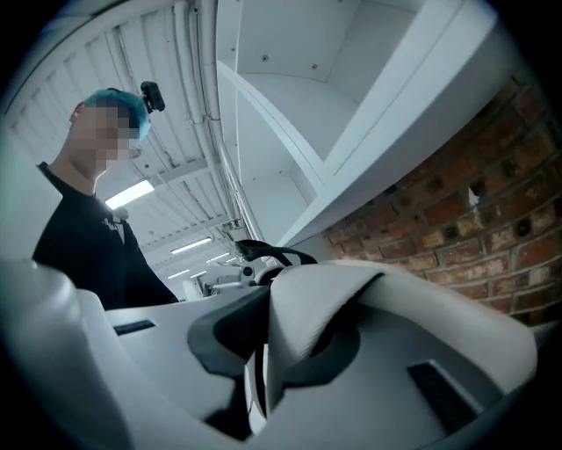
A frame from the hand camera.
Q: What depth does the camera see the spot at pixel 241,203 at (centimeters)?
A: 57.3 cm
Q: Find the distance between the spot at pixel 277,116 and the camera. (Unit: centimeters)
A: 13.2 cm
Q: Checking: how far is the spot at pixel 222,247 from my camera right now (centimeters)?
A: 393.7 cm
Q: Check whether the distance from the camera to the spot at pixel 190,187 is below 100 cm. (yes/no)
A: no
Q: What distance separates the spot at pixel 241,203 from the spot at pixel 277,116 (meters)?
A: 0.472 m
